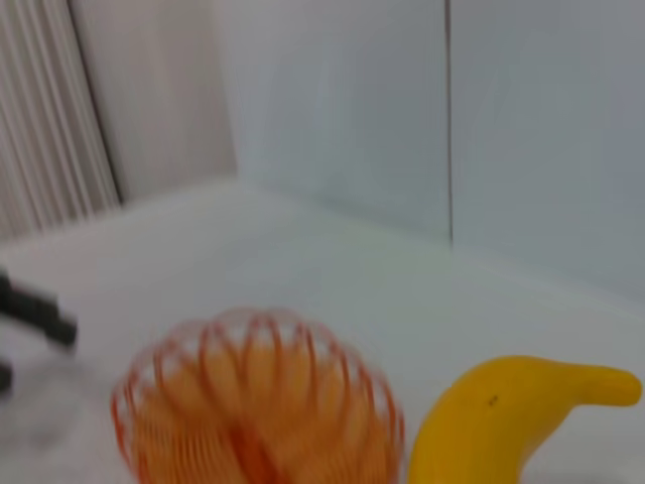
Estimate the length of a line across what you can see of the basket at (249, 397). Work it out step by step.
Real size ≈ 19.0 cm
Edges: (112, 396), (392, 396)
Size in pixels = 392 − 112 = 280 px
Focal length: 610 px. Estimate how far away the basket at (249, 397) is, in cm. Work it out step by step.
Distance from the camera = focal length × real size / size in pixels = 610 × 19.0 / 280 = 41.4 cm
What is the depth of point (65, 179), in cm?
201.7
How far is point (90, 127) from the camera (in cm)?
202.0
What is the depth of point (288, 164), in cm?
77.1
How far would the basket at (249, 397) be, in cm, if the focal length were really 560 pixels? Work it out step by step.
Distance from the camera = focal length × real size / size in pixels = 560 × 19.0 / 280 = 38.0 cm
